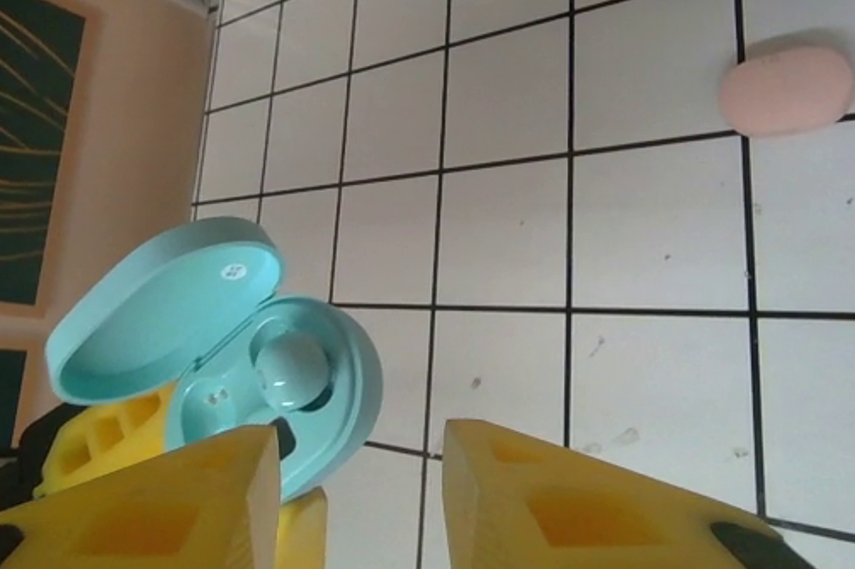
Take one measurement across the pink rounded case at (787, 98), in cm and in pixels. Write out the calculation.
True size ≈ 4.3 cm
Edge pixels: (779, 50), (794, 132)
Apparent size = √((794 − 779)² + (132 − 50)²) = 83 px
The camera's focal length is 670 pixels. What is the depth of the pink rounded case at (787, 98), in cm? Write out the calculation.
Distance from the camera = focal length × true size / apparent size = 670 × 4.3 / 83 = 34.7 cm
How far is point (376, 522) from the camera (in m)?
0.471
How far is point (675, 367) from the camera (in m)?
0.366
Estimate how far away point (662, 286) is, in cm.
37.9
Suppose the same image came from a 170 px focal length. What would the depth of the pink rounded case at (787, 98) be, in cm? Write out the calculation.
Distance from the camera = focal length × true size / apparent size = 170 × 4.3 / 83 = 8.8 cm
